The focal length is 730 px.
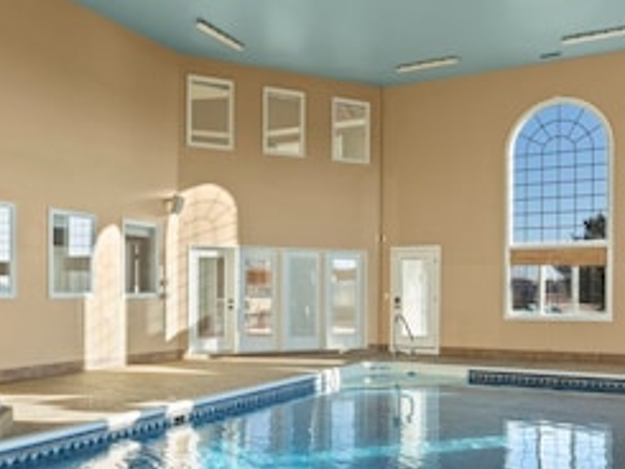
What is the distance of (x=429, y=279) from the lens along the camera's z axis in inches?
473

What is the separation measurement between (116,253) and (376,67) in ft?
16.2

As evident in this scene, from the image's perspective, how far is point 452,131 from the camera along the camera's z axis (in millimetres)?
11998

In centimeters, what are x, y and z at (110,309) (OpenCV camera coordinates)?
(-263, 102, 961)

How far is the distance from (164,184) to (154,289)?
1522mm

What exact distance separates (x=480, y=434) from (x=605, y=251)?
553cm

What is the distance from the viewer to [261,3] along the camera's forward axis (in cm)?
910

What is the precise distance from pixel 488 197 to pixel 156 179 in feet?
16.9

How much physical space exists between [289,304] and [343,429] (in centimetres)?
538

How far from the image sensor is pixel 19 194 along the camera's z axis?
843 centimetres

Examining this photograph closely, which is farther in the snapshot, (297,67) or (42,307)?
(297,67)

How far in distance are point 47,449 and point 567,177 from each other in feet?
28.4

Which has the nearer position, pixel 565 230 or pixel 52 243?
pixel 52 243

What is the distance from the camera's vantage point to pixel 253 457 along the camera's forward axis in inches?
213

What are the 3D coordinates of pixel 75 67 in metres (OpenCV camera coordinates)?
(-2.90, -2.01, 9.30)

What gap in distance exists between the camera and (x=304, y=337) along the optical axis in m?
11.9

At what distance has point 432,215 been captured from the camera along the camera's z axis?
1206 cm

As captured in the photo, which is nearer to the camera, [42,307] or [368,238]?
[42,307]

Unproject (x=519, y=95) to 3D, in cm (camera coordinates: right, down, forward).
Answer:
(324, -212, 1146)

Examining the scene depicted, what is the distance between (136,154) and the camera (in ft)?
33.7

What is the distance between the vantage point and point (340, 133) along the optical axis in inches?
488
